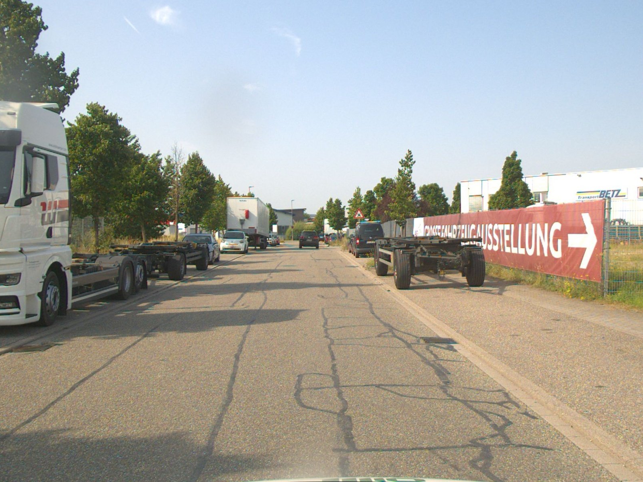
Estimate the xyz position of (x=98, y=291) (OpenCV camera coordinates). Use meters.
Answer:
(-4.72, 1.02, 13.85)

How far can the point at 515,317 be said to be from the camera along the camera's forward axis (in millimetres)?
11372

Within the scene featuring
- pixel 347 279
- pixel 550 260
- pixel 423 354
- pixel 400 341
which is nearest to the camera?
pixel 423 354

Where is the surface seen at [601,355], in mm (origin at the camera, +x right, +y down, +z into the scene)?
(3404, 1326, 7800)

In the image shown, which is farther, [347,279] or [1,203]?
[347,279]

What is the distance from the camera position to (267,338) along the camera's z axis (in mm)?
9776

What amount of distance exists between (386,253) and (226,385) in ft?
52.7

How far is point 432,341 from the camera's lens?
9.54m

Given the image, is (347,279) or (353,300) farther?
(347,279)

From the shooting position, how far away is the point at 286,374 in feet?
23.8

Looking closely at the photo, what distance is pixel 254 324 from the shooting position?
36.7 ft

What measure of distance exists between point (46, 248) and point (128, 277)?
16.9 ft

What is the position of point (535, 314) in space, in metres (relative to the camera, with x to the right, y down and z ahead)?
(3.84, 1.26, 11.54)

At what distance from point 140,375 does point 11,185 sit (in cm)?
452

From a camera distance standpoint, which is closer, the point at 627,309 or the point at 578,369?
the point at 578,369

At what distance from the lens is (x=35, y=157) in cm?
1078

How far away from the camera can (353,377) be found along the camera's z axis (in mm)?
7087

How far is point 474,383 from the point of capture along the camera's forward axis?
694 cm

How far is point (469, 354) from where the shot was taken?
28.3ft

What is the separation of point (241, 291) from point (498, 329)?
8.96 meters

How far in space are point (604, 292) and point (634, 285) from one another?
1.99 ft

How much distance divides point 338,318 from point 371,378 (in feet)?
15.9

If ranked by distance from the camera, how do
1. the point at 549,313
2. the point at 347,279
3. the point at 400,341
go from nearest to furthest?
1. the point at 400,341
2. the point at 549,313
3. the point at 347,279
